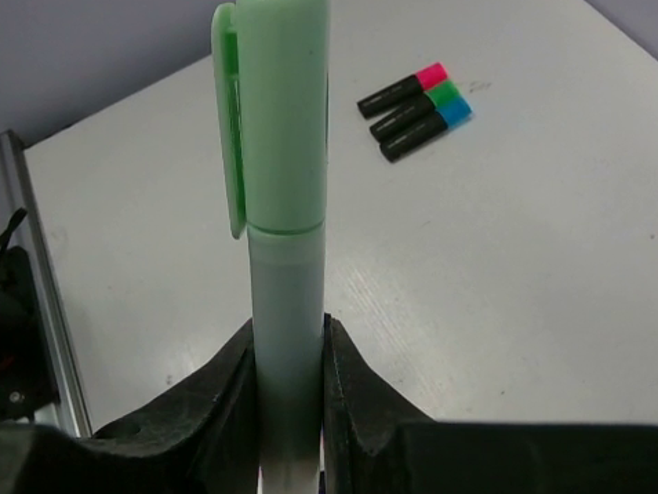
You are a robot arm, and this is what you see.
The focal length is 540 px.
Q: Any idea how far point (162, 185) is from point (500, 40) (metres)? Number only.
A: 0.435
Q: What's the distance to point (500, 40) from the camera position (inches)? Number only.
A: 25.7
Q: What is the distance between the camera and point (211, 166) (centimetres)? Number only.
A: 63.5
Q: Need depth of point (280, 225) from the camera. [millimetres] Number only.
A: 93
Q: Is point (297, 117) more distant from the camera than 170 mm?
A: no
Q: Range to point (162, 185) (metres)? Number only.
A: 0.634
